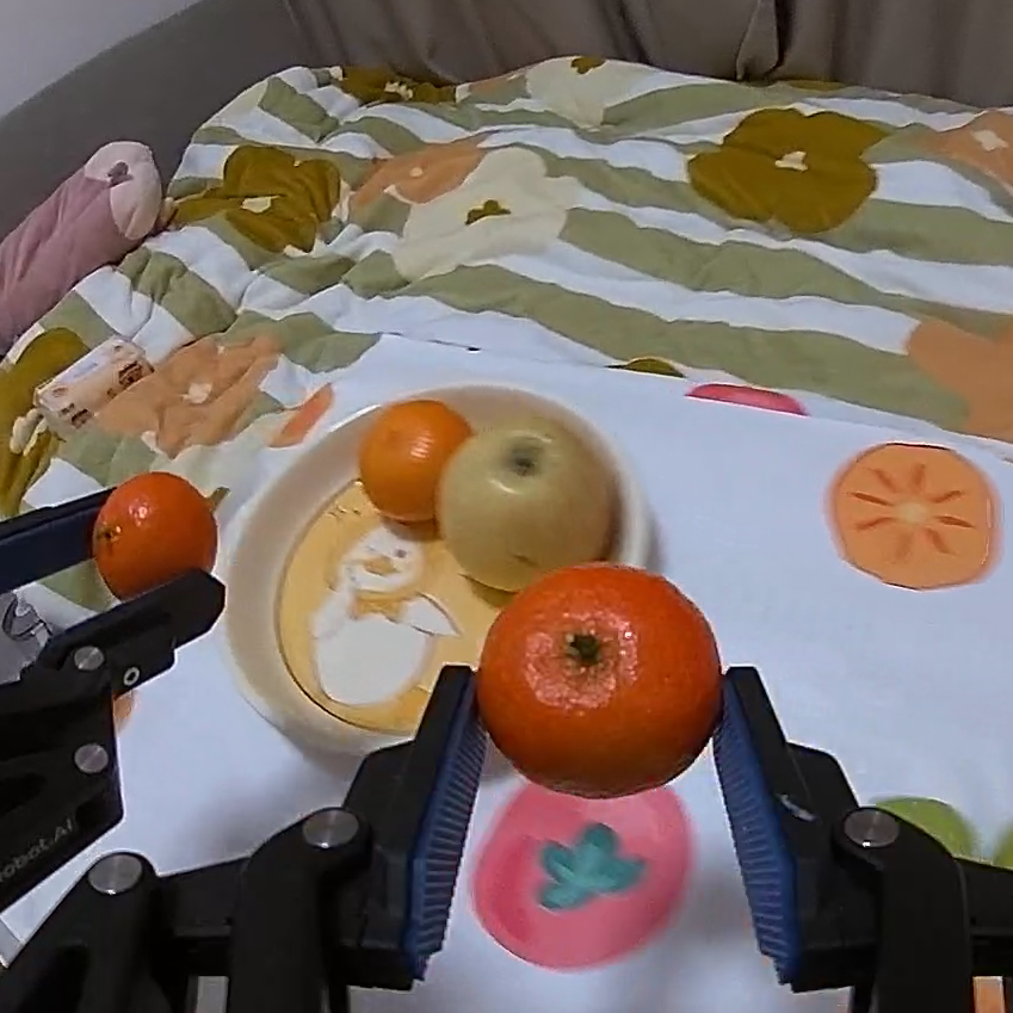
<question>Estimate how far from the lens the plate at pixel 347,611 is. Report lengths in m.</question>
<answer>0.322 m.</answer>
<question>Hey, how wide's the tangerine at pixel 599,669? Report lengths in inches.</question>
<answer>1.4 in.</answer>
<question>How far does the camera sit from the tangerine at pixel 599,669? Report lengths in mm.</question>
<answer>104 mm.</answer>
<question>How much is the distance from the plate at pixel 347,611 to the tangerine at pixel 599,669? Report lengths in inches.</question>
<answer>9.7 in.</answer>
